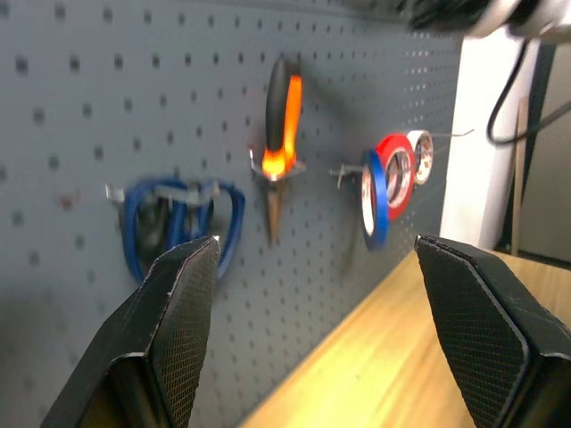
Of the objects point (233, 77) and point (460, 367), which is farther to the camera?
point (233, 77)

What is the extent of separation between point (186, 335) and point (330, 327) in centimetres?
43.6

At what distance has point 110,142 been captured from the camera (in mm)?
213

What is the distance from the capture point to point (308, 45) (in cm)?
32.0

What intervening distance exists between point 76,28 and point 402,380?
17.18 inches

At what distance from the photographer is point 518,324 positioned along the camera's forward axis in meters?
0.062

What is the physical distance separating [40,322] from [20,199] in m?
0.076

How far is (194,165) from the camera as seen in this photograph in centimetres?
26.1

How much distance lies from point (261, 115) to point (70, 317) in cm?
20.4

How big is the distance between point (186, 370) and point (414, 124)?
54.4 centimetres

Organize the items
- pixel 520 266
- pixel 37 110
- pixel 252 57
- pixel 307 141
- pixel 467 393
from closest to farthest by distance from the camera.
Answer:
pixel 467 393 → pixel 37 110 → pixel 252 57 → pixel 307 141 → pixel 520 266

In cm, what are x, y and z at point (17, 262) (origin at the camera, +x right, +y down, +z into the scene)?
(-14.7, 2.5, 19.0)

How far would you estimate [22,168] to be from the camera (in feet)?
0.597

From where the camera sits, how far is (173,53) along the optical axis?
0.230 metres

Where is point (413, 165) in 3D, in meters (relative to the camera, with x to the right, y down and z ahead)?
(0.187, -0.075, 0.511)

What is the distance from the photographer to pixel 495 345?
0.066 metres

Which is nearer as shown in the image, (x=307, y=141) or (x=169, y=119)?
(x=169, y=119)

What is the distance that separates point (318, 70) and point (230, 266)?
0.203 metres

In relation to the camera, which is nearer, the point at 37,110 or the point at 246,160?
the point at 37,110

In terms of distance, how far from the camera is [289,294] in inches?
15.58

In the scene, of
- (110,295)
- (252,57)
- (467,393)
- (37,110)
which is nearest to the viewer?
(467,393)

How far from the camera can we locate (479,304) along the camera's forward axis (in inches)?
2.82

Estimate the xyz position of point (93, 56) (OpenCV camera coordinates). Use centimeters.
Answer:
(-10.8, -9.1, 19.5)
